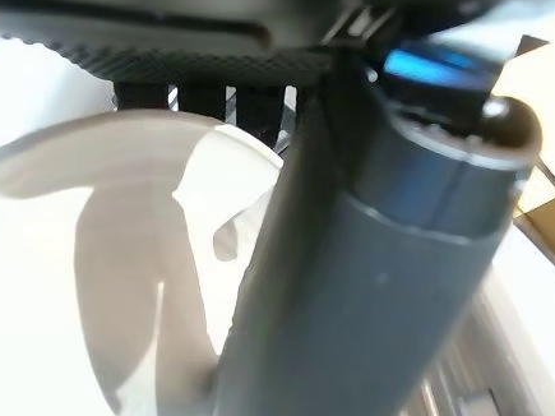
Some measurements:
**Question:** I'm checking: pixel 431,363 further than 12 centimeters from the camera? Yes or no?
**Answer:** No

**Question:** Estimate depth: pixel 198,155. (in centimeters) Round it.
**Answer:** Around 11 centimeters

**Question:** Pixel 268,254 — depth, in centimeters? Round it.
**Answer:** Around 6 centimeters

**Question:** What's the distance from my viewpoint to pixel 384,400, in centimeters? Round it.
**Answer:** Around 7 centimeters

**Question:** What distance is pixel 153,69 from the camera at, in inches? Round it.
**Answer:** Around 3 inches

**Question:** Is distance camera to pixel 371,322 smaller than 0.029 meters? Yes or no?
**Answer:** No

